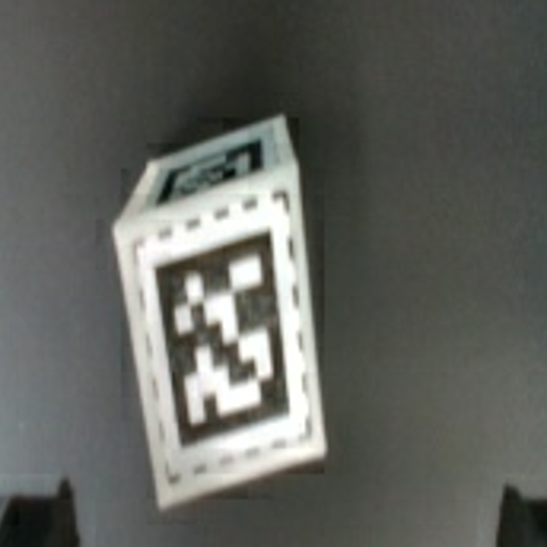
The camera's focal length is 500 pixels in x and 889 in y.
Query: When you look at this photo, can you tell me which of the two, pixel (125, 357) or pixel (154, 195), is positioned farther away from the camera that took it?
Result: pixel (125, 357)
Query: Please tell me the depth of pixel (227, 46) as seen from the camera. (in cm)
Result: 10.6
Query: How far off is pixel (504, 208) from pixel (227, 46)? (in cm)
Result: 6.5
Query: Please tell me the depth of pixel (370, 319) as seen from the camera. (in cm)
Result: 11.9
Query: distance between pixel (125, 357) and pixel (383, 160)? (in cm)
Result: 6.4
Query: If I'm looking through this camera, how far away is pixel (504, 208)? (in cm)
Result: 11.6
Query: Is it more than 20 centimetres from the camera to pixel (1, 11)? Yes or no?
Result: no
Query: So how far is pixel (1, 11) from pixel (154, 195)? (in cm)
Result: 4.3
